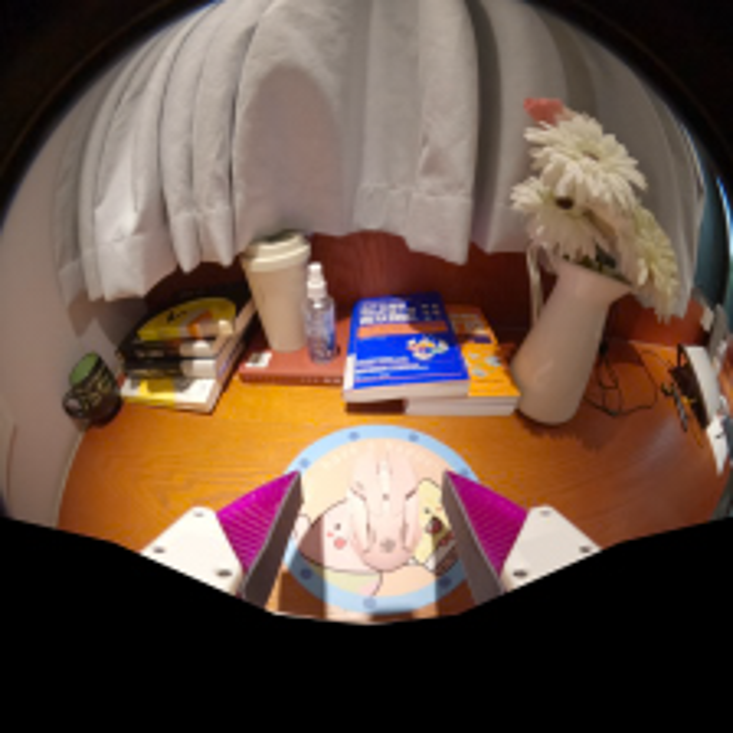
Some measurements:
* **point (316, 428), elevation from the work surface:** 0.0cm
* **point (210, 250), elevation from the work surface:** 20.3cm
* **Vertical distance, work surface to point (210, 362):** 5.6cm
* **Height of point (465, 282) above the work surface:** 8.4cm
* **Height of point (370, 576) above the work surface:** 0.0cm
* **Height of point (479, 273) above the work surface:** 10.2cm
